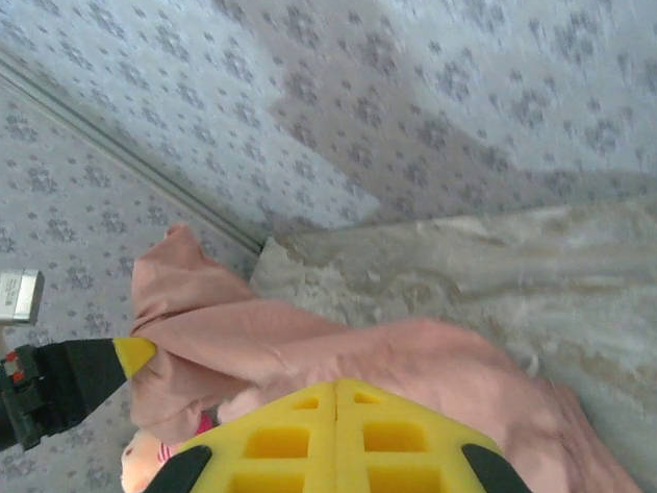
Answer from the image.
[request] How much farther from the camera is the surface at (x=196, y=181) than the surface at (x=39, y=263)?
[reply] roughly 0.157m
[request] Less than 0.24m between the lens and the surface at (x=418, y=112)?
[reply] no
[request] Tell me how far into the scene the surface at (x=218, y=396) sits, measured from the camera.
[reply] roughly 0.400m
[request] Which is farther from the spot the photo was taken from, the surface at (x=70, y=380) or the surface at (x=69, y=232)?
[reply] the surface at (x=69, y=232)
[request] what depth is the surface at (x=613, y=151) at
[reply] roughly 0.448m
